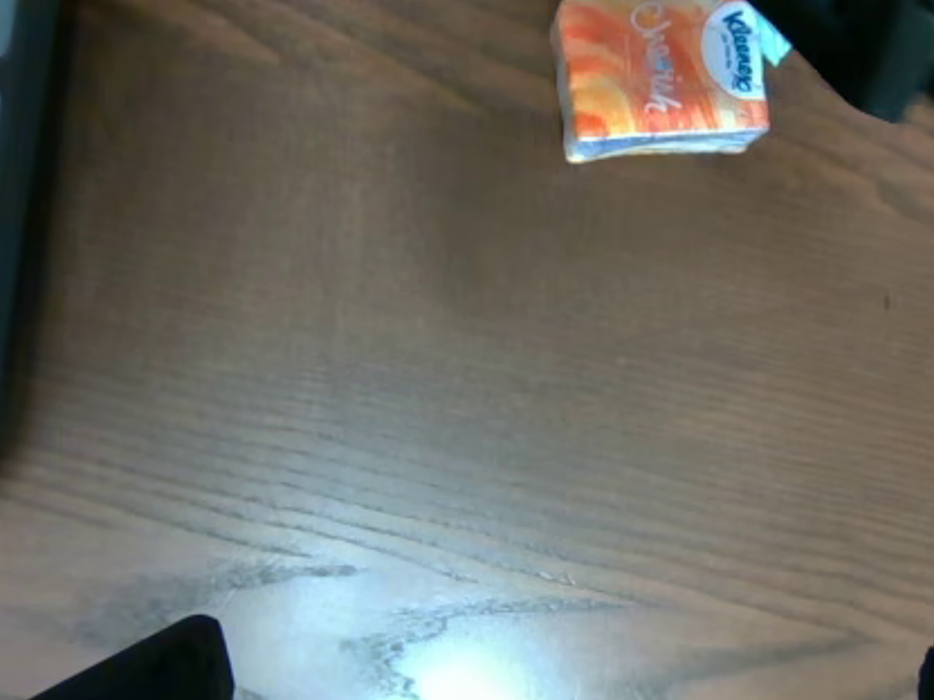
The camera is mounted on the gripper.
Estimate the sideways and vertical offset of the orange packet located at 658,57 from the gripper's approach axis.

right: 3.1 centimetres; up: 6.9 centimetres

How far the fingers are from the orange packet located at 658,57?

21.9 centimetres

